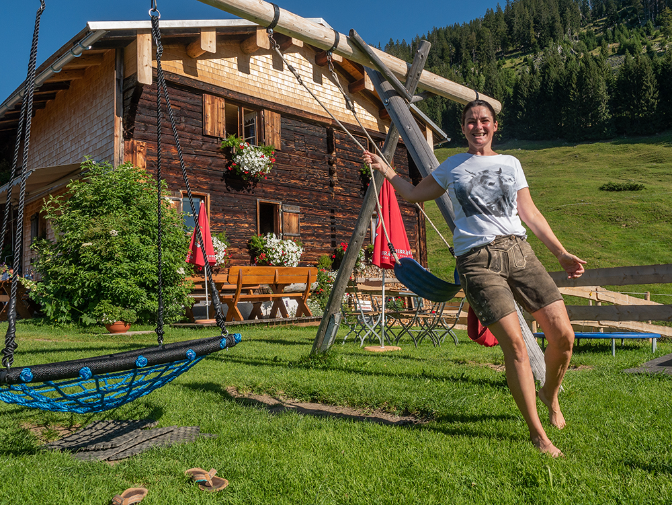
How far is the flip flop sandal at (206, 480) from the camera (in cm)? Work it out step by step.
Edge pixels: (184, 472), (228, 483)
True size ≈ 20.0 cm
Size in the image = √((228 − 184)² + (483 − 472)²) = 45 px
Focal length ≈ 510 px
Depth = focal length × true size ÷ size in the image = 510 × 20.0 ÷ 45 = 226.7 cm
